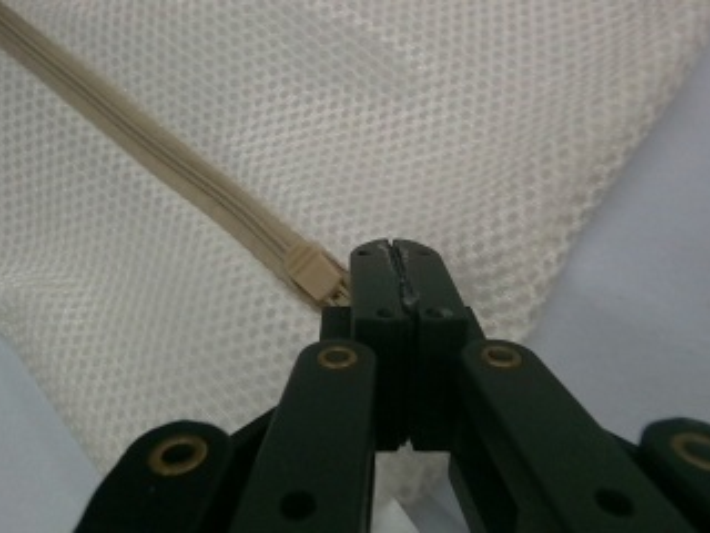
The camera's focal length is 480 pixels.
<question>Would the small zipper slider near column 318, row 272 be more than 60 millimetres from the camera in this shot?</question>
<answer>Yes.</answer>
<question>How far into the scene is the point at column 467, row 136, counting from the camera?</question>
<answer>~140 millimetres.</answer>
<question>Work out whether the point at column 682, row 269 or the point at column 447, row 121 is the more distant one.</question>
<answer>The point at column 447, row 121.</answer>
